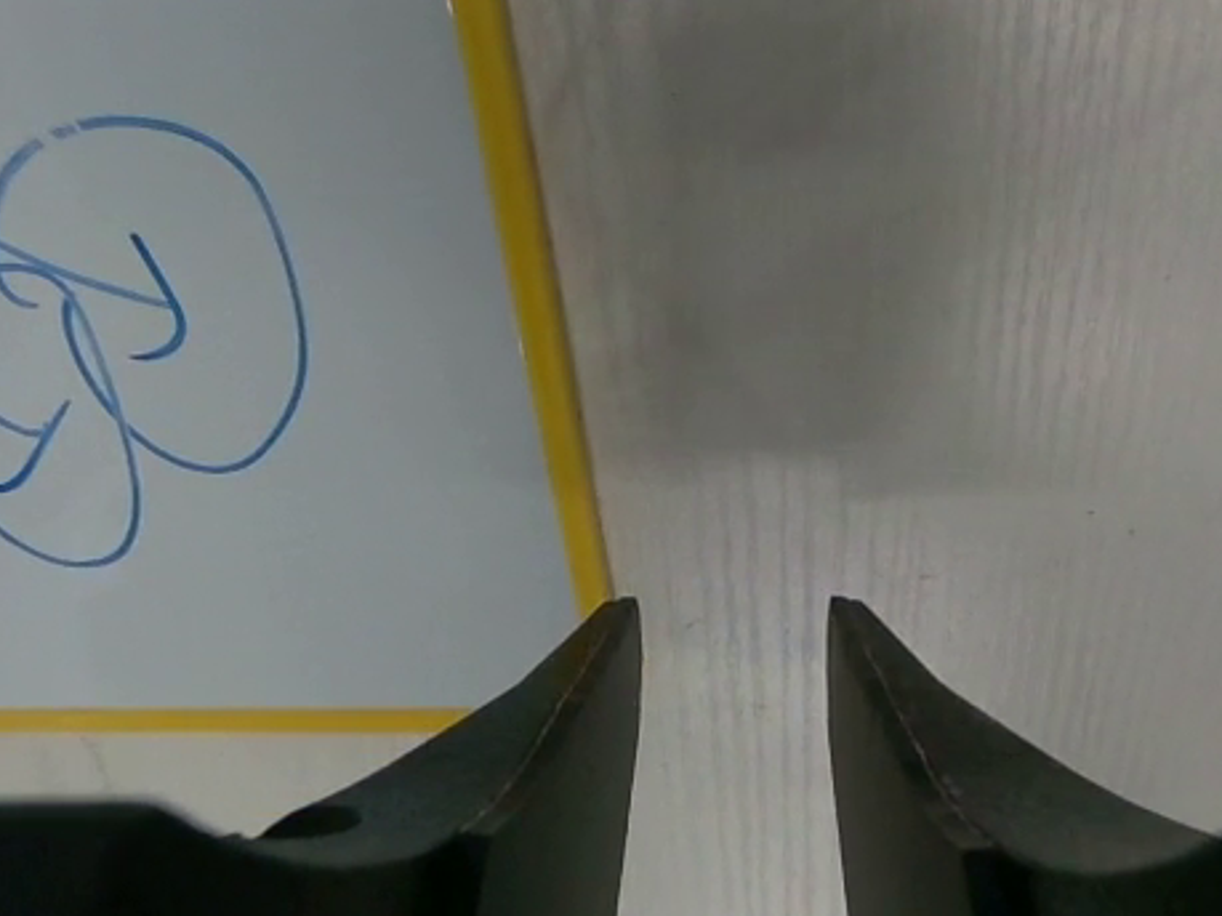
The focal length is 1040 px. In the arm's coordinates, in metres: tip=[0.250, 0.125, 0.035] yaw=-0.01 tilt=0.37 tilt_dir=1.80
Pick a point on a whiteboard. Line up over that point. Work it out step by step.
Whiteboard: at (211, 438)
Where the gripper would land: (745, 530)
Gap right in the image: about -0.089 m
Gap up in the image: about 0.014 m
Image right, in the arm's axes = (cos(yaw), sin(yaw)) = (cos(-0.01), sin(-0.01)) = (1.000, -0.010)
Image up, in the arm's axes = (-sin(yaw), cos(yaw)) = (0.010, 1.000)
Move = gap right * image right + gap up * image up = -0.089 * (1.000, -0.010) + 0.014 * (0.010, 1.000) = (-0.089, 0.015) m
New position = tip + move = (0.250, 0.125) + (-0.089, 0.015) = (0.161, 0.140) m
Distance to move = sqrt((-0.089)^2 + 0.015^2) = 0.090 m
Already lined up (within 0.02 m)? 0.090 >= 0.02, so no
